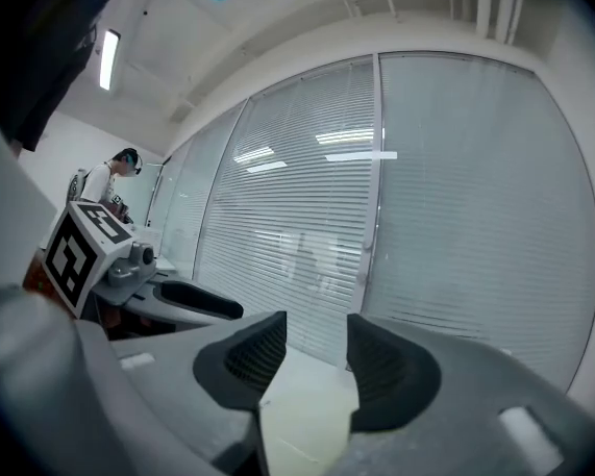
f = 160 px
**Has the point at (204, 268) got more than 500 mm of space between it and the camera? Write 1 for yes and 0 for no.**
1

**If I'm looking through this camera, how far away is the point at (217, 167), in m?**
1.118 m

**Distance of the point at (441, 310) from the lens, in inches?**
12.5 in

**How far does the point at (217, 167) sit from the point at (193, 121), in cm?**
220.1 cm

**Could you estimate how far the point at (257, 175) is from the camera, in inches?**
32.6 in

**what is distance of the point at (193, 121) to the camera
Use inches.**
84.8 in

